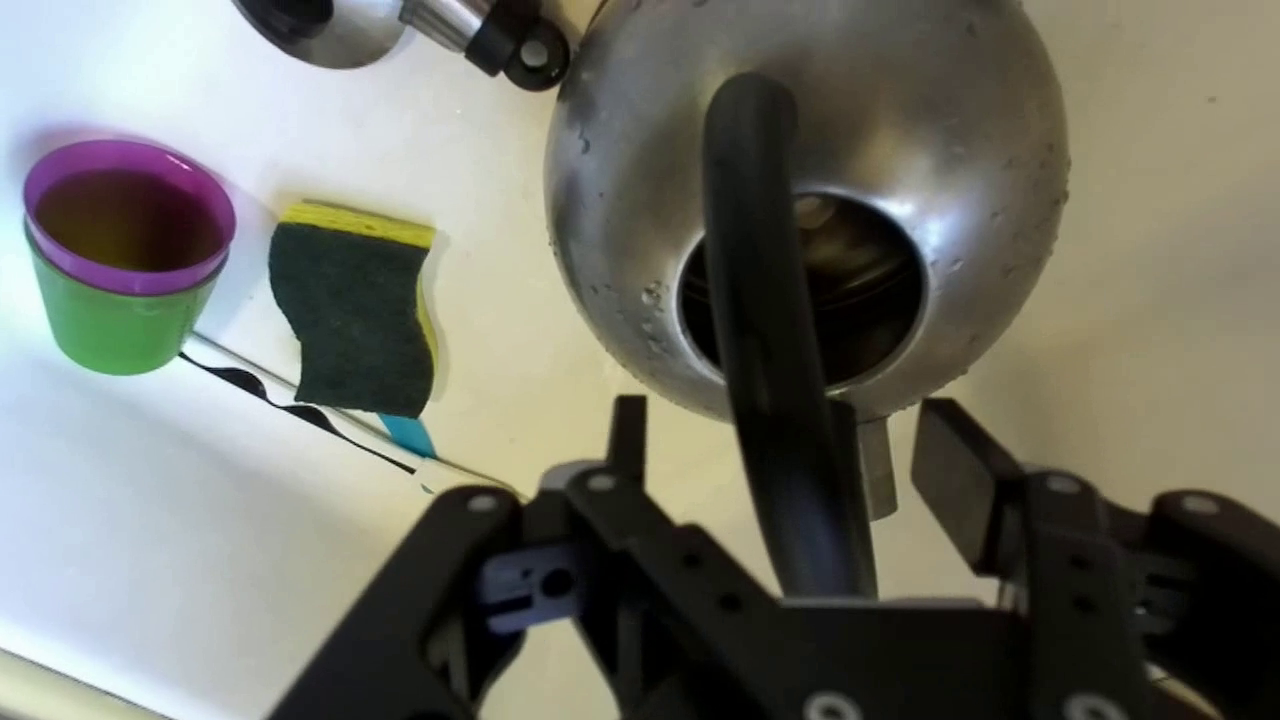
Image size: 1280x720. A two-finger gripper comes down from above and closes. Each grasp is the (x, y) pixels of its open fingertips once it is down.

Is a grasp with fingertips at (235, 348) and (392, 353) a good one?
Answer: No

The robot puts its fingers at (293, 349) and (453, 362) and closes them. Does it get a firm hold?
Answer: Yes

